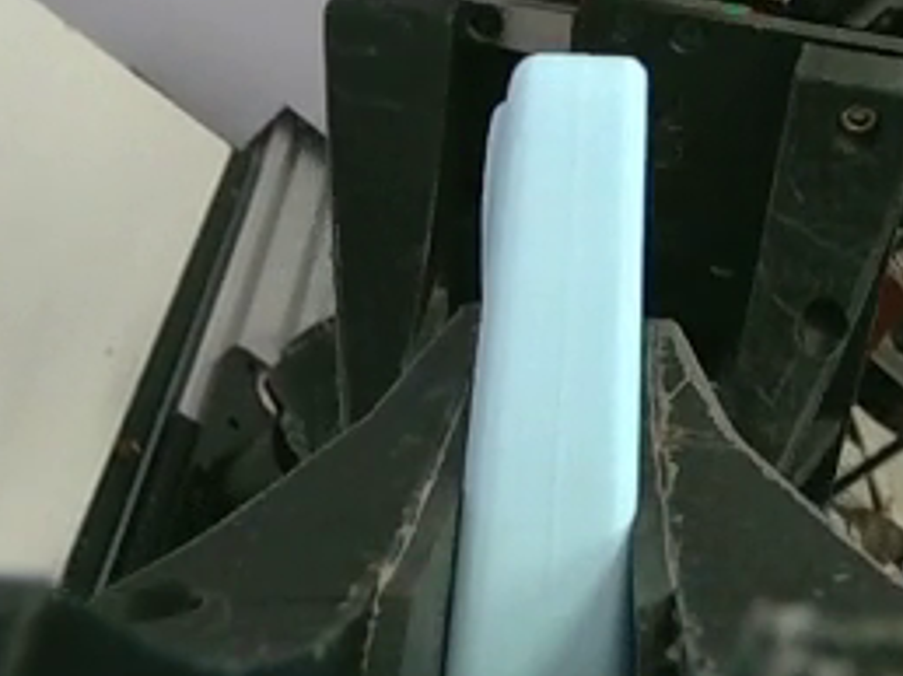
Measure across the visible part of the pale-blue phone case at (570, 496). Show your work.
Real size: about 1.1 cm
Endpoints: (464, 492), (635, 499)
Apparent size = sqrt((635 - 464)^2 + (499 - 492)^2) = 171 px
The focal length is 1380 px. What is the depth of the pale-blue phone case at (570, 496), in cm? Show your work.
Depth = focal length * real size / apparent size = 1380 * 1.1 / 171 = 8.9 cm
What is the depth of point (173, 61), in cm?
83.5
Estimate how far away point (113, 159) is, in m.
0.716
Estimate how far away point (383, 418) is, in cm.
10.8
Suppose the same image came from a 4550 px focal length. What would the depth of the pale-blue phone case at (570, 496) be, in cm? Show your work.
Depth = focal length * real size / apparent size = 4550 * 1.1 / 171 = 29.3 cm
